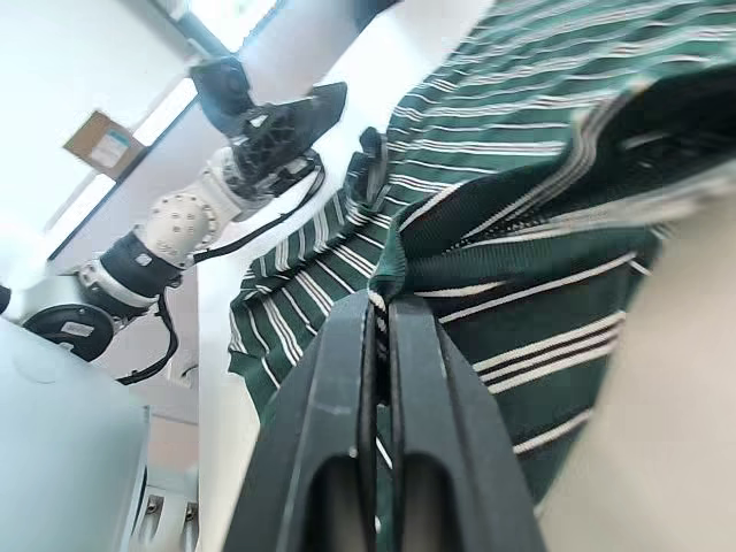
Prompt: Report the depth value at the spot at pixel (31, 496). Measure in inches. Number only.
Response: 6.5

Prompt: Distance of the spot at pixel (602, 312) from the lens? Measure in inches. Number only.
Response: 4.8

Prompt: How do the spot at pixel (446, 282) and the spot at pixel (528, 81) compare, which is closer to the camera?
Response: spot at pixel (446, 282)

